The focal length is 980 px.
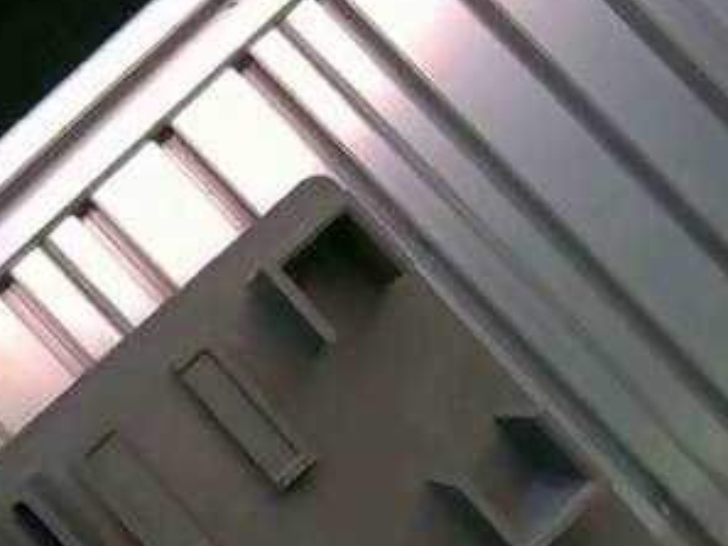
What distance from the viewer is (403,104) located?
37.0cm

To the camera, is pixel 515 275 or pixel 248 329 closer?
pixel 248 329

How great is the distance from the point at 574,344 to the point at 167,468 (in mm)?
154

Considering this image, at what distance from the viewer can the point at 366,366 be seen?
347 millimetres

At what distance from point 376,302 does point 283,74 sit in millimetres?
91

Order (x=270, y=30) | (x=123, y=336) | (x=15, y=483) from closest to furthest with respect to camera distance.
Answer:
(x=15, y=483), (x=123, y=336), (x=270, y=30)

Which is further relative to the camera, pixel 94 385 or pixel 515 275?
pixel 515 275

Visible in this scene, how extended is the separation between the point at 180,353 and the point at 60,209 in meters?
0.071

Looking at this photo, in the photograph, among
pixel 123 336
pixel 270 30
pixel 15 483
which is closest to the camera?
pixel 15 483

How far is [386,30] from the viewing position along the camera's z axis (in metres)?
0.372

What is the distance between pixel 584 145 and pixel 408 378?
11.0 cm

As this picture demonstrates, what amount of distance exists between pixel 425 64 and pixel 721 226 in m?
0.124

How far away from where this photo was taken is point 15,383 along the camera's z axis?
329 mm

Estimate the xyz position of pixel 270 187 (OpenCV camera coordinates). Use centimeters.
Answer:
(-3.4, -3.1, 35.6)

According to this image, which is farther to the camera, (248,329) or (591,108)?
(591,108)

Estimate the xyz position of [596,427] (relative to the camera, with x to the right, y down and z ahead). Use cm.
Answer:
(8.3, 5.7, 36.8)

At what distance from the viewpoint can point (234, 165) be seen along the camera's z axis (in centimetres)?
35.5

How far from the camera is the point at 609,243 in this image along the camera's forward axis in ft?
1.235

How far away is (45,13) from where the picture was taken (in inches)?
45.28

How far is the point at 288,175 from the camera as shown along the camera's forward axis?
1.174 ft

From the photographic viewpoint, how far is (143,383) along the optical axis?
33.1 centimetres

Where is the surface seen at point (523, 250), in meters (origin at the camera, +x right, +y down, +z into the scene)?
(0.057, -0.007, 0.371)

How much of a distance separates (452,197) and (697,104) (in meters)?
0.098
